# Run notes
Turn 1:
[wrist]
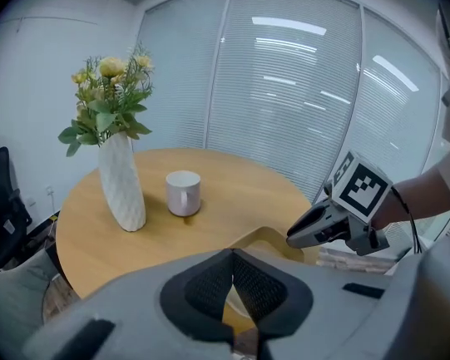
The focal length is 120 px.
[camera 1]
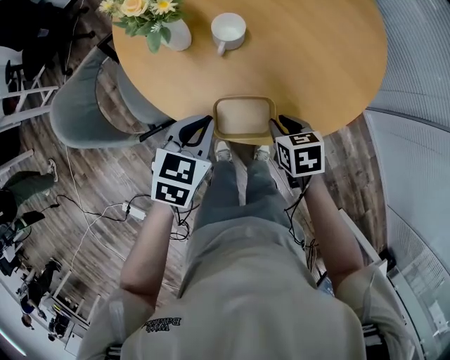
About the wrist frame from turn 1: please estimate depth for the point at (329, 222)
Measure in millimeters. 149
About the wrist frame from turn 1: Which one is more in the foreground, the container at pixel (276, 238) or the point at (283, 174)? container at pixel (276, 238)
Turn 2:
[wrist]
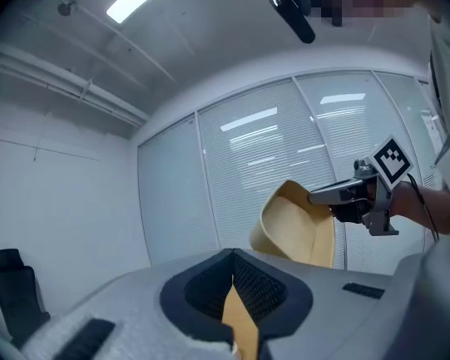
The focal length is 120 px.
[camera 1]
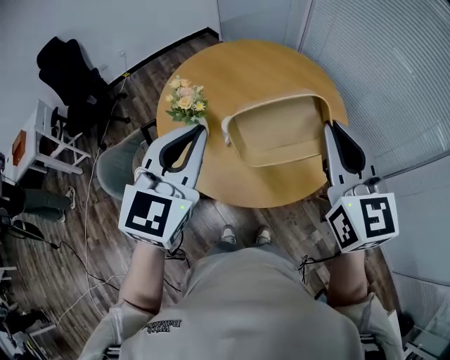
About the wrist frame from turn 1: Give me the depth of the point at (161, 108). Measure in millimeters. 1114
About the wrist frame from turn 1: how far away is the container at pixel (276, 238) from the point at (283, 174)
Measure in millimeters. 854
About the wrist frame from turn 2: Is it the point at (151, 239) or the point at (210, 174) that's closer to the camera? point at (210, 174)
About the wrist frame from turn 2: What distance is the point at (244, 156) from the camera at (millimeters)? 1092
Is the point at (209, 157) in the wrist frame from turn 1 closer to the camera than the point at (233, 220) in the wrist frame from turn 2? Yep.
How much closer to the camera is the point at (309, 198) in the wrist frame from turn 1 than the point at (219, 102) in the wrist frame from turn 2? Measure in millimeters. 285
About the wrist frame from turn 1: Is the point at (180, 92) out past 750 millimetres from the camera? Yep.
